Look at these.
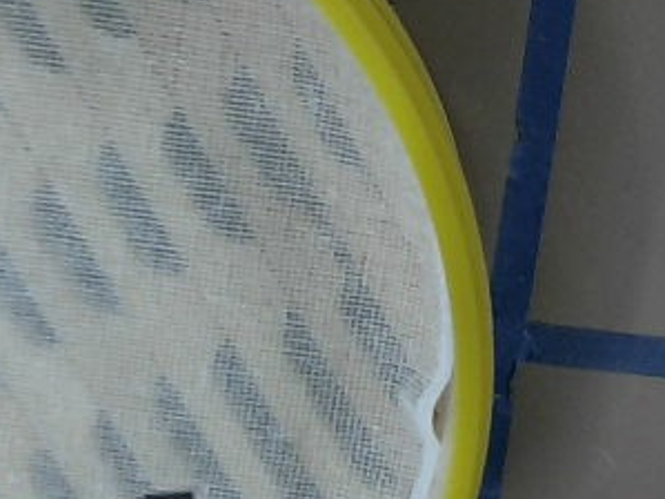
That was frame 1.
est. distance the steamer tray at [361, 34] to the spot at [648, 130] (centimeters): 8.5
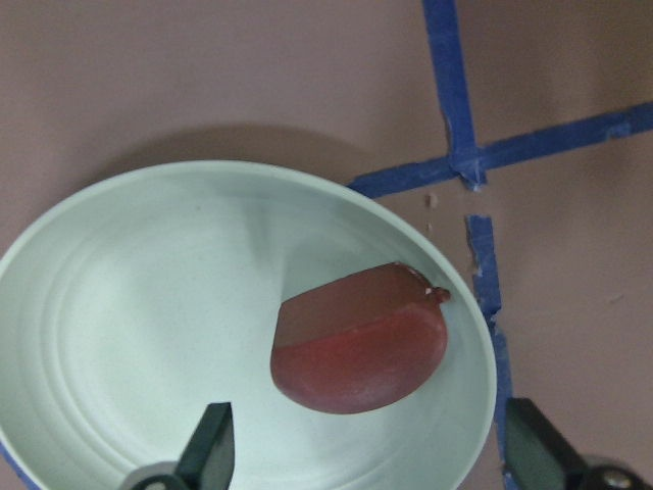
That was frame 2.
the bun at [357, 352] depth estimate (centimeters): 15.2
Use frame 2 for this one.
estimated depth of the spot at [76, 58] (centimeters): 15.5
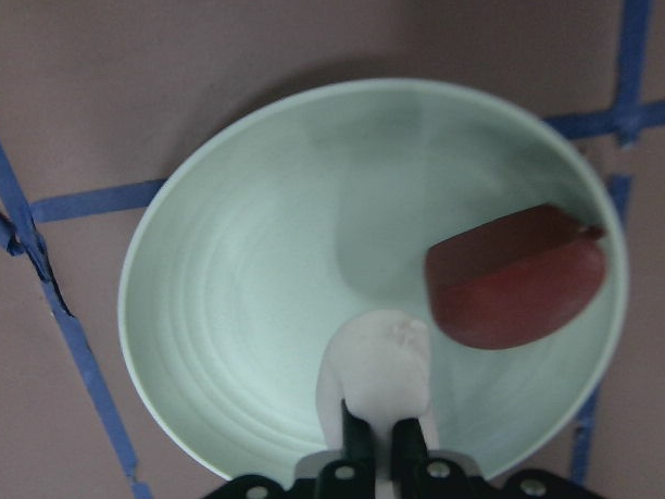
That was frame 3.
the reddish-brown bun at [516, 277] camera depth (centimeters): 17.0
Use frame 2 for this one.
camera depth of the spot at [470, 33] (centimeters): 15.2
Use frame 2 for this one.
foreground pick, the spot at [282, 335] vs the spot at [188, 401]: spot at [282, 335]
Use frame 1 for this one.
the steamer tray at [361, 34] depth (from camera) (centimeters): 18.2
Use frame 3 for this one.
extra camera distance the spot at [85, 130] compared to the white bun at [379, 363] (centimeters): 3.4
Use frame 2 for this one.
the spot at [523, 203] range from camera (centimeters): 17.6
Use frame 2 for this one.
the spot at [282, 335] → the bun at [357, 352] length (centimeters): 3.2
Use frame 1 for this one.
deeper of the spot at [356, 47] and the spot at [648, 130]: spot at [648, 130]
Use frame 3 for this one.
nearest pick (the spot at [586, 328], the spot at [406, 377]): spot at [406, 377]
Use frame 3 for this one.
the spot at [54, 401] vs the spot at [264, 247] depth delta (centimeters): 4.1
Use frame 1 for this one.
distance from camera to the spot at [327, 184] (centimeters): 21.4
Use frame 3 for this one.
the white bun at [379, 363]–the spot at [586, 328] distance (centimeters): 10.8
